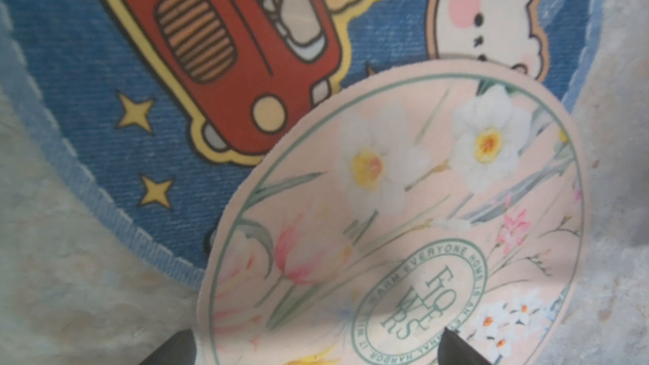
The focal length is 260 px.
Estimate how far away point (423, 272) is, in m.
0.110
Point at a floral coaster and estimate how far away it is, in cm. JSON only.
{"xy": [403, 223], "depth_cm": 10.0}
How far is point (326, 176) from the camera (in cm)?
8.7
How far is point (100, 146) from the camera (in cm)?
7.1
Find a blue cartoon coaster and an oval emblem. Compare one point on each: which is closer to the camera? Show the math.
Blue cartoon coaster: at (165, 57), depth: about 6.8 cm
Oval emblem: at (424, 298), depth: about 11.4 cm
Compare the depths: 6.8 < 11.4
Answer: blue cartoon coaster
